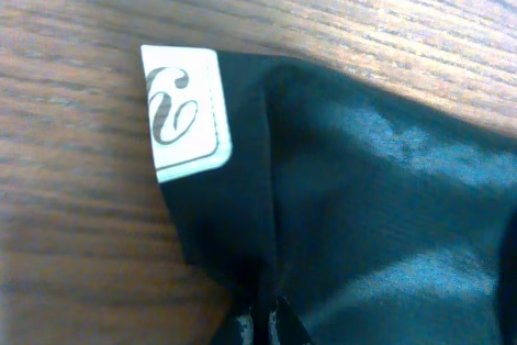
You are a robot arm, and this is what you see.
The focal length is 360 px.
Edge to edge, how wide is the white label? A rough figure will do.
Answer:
2 cm.
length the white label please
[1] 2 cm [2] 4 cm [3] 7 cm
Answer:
2
